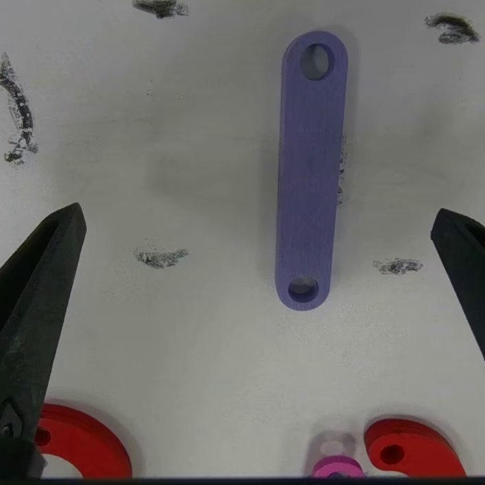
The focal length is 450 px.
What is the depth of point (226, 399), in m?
0.176
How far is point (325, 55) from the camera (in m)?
0.133
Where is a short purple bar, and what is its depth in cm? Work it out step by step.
Position in the image: (311, 172)
Endpoints: (303, 310), (317, 30)
Apparent size = √((317 − 303)² + (310 − 30)²) = 280 px
Actual size ≈ 8.8 cm
Distance from the camera = focal length × actual size ÷ apparent size = 450 × 8.8 ÷ 280 = 14.1 cm
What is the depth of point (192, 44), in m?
0.135
